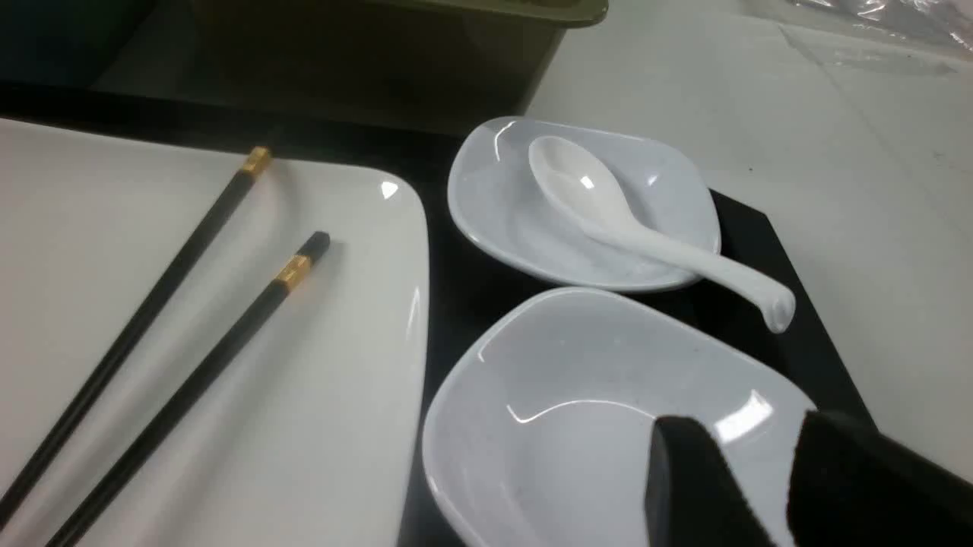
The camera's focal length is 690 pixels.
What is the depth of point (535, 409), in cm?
26.9
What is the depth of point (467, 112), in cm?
39.8
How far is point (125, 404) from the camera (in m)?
0.24
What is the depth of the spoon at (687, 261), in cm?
33.4
